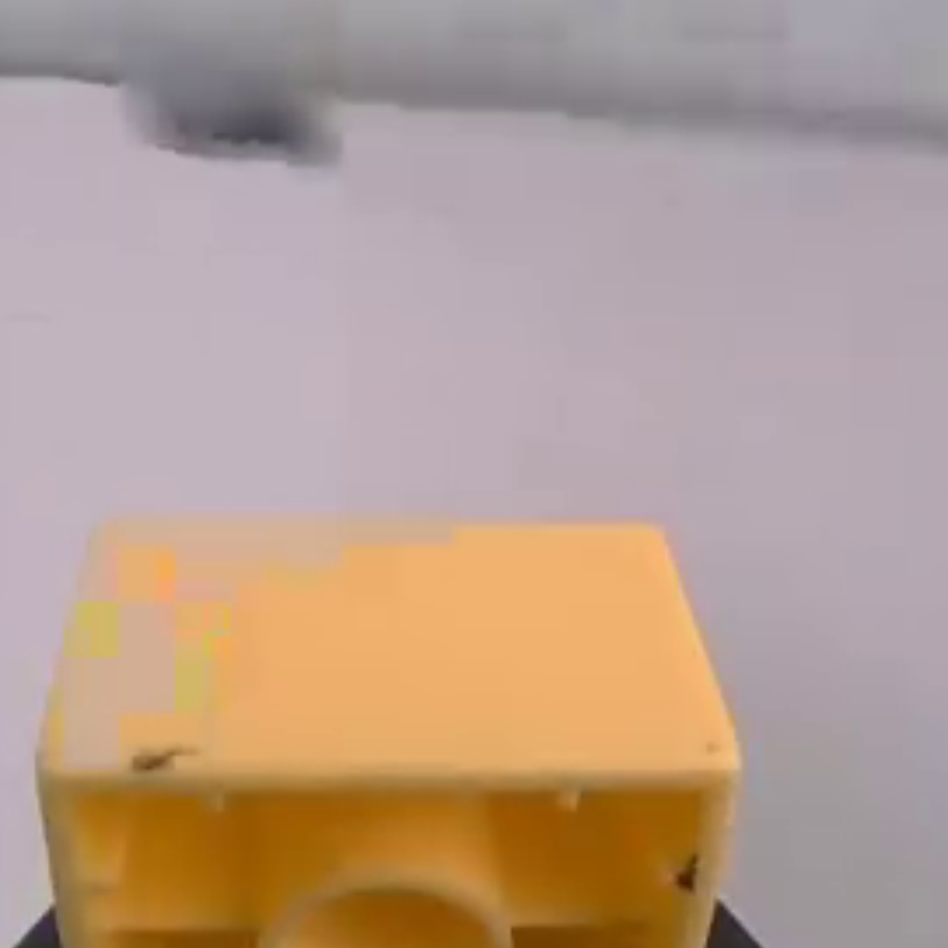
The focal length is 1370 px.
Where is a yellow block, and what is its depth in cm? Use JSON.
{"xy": [414, 683], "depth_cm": 7.0}
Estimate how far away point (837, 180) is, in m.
0.64
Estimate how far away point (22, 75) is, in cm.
47.0
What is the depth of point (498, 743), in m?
0.07
